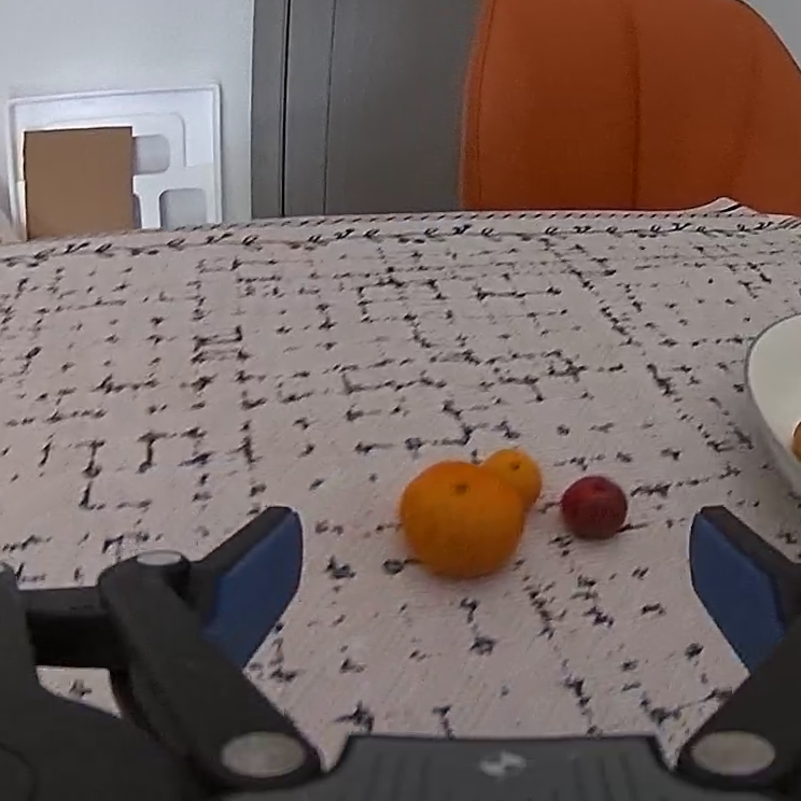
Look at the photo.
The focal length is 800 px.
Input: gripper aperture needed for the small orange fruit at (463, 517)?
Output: About 1.6 in.
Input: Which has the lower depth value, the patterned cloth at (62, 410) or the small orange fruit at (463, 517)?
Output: That's the small orange fruit.
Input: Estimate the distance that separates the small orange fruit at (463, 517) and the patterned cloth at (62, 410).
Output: 7.6 in or so.
